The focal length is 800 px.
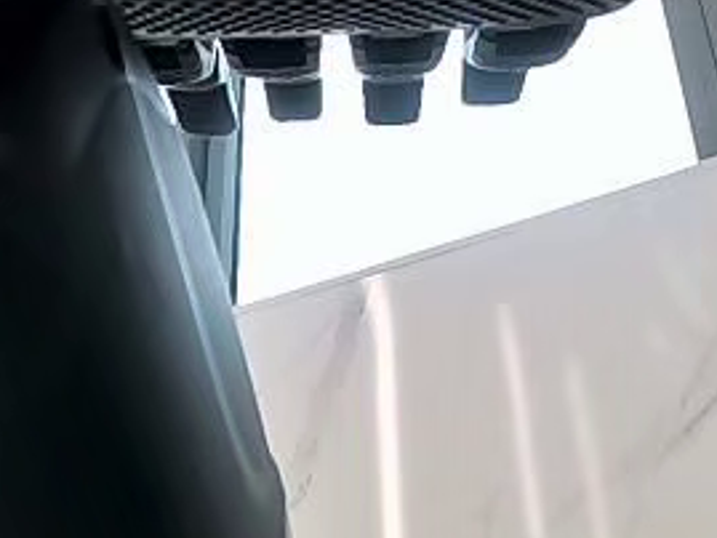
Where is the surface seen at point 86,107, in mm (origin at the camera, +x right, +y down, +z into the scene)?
(-19, -11, 55)

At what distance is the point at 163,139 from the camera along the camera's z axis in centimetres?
7.0

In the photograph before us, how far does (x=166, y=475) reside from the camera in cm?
6.0

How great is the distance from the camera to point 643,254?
1028 mm

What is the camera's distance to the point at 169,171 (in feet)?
0.219

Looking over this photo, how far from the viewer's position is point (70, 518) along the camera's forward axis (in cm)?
5.5

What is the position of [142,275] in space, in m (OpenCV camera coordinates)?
(-0.016, 0.000, 0.058)

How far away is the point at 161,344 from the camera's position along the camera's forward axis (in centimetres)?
6.0

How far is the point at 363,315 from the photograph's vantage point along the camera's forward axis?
1250 millimetres

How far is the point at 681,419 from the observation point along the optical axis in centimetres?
92.3

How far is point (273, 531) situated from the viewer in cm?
7.7

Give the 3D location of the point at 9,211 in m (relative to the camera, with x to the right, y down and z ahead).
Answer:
(-0.022, -0.004, 0.049)
